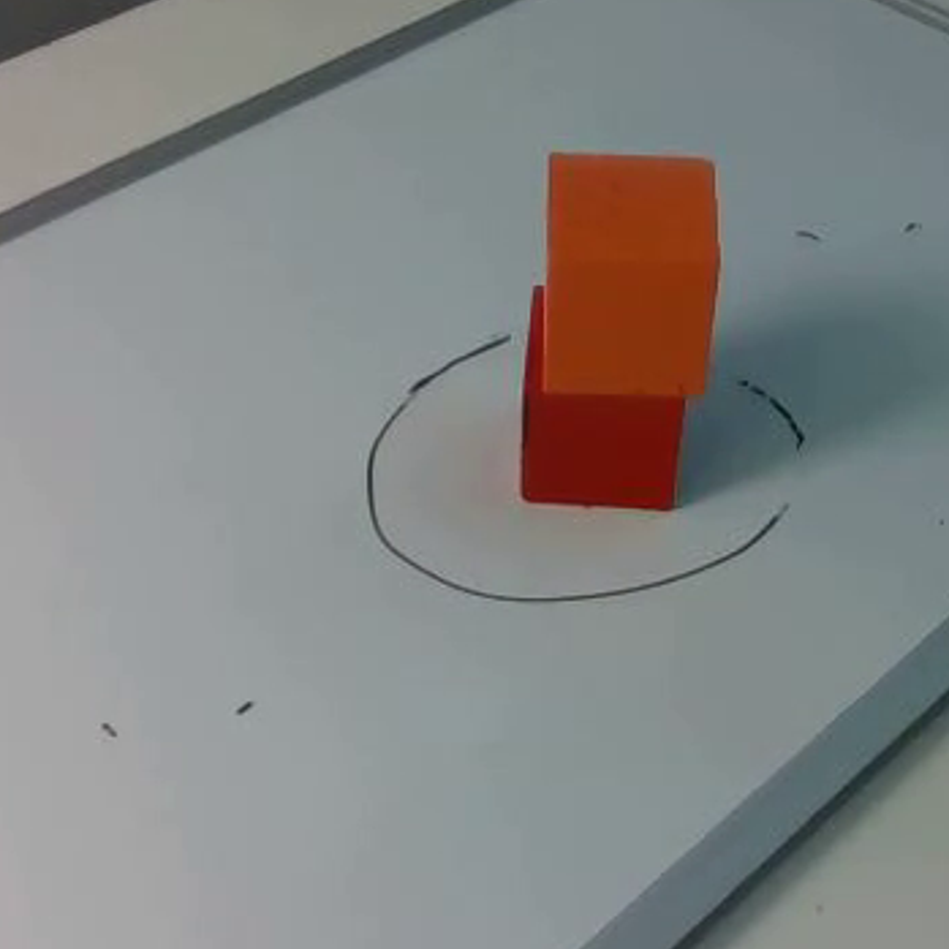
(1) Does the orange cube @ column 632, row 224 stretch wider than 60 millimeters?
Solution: No
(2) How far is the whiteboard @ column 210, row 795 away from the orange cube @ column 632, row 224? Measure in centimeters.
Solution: 20.1 centimeters
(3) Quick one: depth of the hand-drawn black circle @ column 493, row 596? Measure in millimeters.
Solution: 518 millimeters
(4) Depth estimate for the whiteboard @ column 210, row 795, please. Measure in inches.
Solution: 18.4 inches
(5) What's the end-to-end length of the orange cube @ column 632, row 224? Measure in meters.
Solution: 0.069 meters
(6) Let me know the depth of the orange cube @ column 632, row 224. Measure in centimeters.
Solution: 47.9 centimeters
